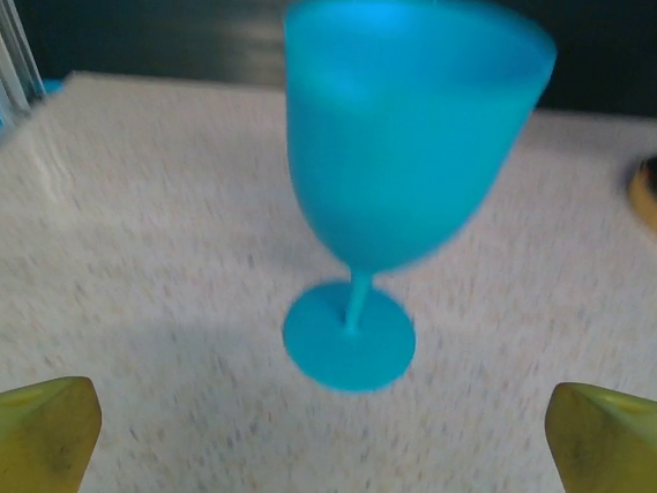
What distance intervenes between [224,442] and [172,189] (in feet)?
0.656

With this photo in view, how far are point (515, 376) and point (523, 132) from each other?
0.935 feet

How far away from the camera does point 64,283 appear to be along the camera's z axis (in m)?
0.266

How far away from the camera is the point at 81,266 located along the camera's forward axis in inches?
10.90

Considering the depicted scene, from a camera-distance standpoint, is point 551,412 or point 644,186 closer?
point 551,412

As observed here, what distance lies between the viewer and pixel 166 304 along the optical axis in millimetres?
262

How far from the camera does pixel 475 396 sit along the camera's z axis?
237mm

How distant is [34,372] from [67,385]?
17.7 cm

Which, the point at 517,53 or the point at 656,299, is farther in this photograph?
the point at 656,299

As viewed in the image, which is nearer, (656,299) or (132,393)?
(132,393)

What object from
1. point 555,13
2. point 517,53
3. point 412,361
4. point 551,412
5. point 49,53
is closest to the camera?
point 551,412

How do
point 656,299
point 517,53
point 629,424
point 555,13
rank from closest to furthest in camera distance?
1. point 629,424
2. point 517,53
3. point 656,299
4. point 555,13

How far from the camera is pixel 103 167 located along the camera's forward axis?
0.351 meters

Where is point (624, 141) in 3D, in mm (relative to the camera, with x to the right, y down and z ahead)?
(294, -105, 450)

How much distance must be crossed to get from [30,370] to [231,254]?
0.127 meters

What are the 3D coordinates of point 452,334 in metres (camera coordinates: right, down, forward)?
(0.072, 0.051, 0.265)

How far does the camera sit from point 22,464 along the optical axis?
7.2cm

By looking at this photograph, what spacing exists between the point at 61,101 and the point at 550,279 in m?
0.453

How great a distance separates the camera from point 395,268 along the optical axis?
182mm

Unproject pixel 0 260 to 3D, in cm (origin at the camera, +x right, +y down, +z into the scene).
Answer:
(-20.7, 0.9, 27.5)

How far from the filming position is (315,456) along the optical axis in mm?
209

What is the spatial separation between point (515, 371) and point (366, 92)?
0.197 metres

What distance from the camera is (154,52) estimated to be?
448mm
